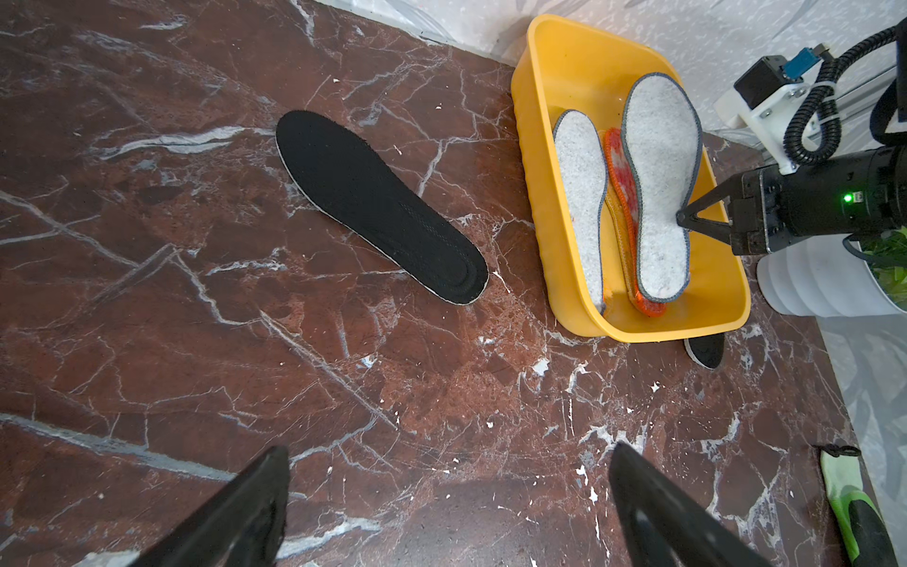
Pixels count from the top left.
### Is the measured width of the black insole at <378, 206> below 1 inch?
no

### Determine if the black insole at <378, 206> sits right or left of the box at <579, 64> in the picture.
left

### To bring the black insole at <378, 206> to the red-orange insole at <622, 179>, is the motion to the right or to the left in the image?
right

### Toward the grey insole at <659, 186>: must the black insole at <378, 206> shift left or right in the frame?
right

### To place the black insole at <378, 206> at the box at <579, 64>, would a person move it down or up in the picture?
up

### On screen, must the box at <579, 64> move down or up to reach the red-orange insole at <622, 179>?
down

